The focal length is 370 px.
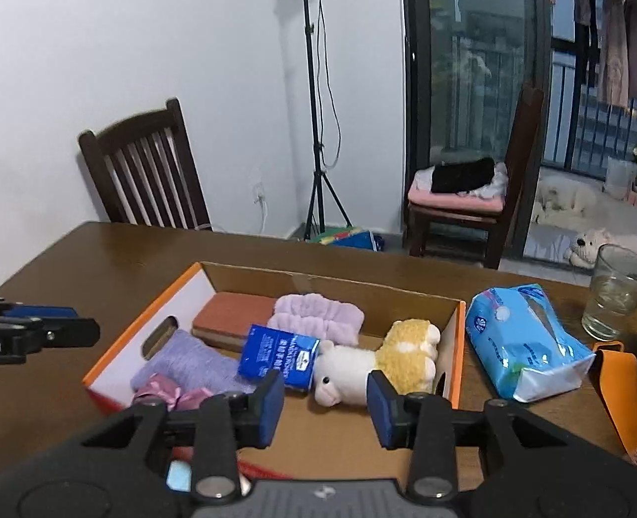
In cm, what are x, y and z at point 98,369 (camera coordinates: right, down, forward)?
(-22.2, 10.5, 31.2)

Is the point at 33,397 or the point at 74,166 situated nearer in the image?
the point at 33,397

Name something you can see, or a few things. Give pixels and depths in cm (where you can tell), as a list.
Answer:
- orange strap [624, 390]: 29.3 cm
- larger pale-blue tissue pack [523, 349]: 32.2 cm
- drinking glass [617, 289]

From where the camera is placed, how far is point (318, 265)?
56.9 centimetres

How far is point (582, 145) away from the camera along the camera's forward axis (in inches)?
104.20

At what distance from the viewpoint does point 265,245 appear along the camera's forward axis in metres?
0.636

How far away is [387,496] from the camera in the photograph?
51 millimetres

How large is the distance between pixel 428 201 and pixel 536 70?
33.89 inches

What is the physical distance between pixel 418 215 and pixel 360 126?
56.1 cm

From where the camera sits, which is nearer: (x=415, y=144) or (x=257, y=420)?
(x=257, y=420)

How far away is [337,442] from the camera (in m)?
0.308

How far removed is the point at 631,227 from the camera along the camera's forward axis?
201.2 cm

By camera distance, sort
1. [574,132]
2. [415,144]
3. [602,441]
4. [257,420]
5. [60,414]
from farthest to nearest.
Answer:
[574,132]
[415,144]
[60,414]
[602,441]
[257,420]

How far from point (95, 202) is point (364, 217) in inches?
54.61

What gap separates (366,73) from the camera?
1581 millimetres

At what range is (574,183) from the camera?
249.9 centimetres

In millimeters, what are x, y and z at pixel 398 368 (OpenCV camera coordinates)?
(72, 97, 314)

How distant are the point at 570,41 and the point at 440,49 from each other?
70.78 inches
